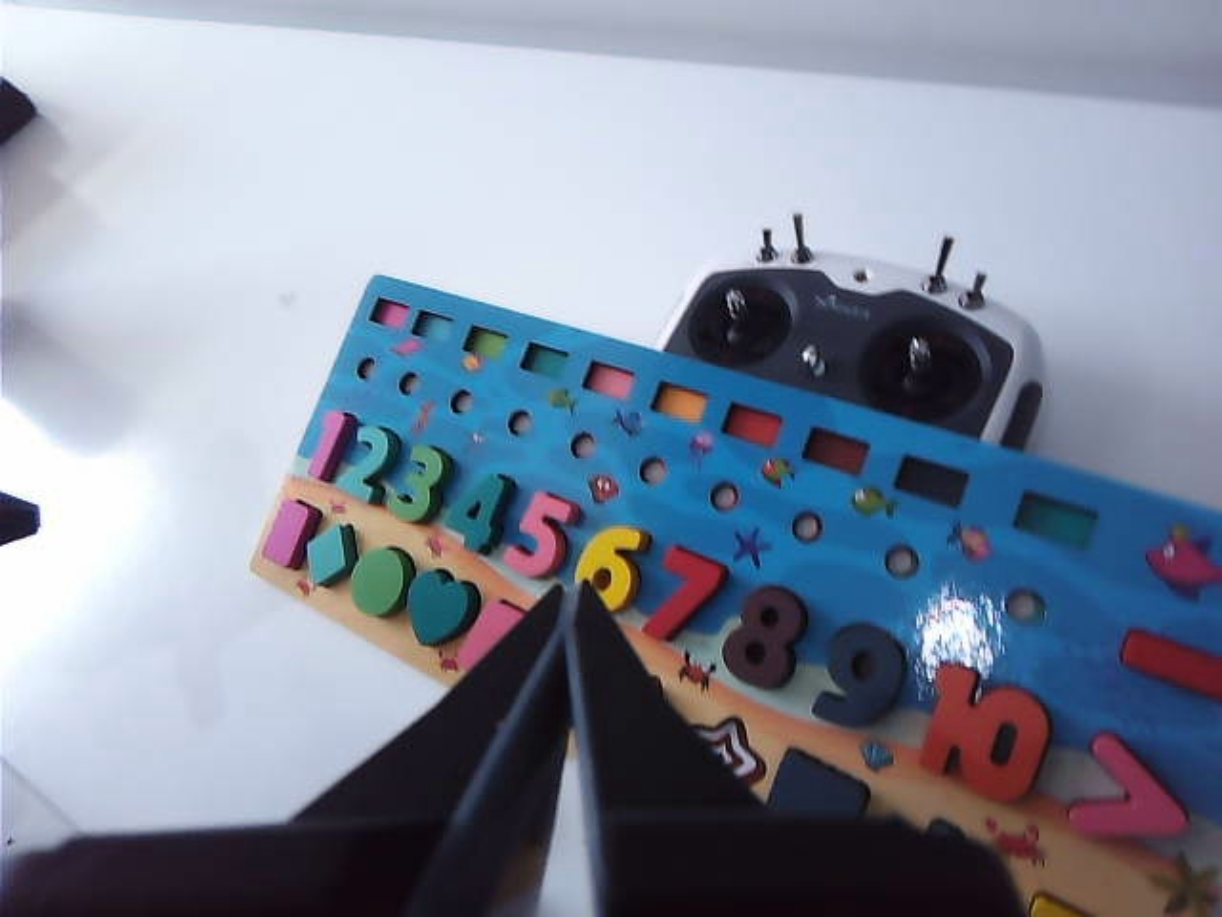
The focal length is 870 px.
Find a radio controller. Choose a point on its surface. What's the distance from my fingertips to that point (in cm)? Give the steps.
Where the fingertips would meet: at (570, 610), depth ≈ 13.7 cm
Radio controller: at (852, 346), depth ≈ 39.0 cm
Forward = object depth − fingertip depth = 39.0 − 13.7 = 25.3 cm
Right of the fingertips ≈ 11.1 cm
Down from the fingertips ≈ -7.4 cm
Straight-line distance = √(forward² + right² + down²) = √(25.3² + 11.1² + (-7.4)²) = 28.6 cm
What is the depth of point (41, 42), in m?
1.00
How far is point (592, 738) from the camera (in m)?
0.09
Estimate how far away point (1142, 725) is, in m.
0.29
